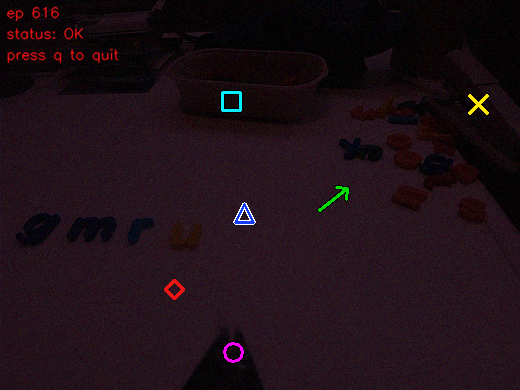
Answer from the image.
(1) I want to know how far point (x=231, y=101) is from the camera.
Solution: 42.2 centimetres
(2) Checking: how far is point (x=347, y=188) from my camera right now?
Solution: 33.0 centimetres
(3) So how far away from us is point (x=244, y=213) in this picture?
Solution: 30.7 centimetres
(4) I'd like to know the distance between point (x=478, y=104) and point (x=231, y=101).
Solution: 25.6 centimetres
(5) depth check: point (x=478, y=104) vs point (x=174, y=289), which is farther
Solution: Point (x=478, y=104)
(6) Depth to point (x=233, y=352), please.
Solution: 8.5 centimetres
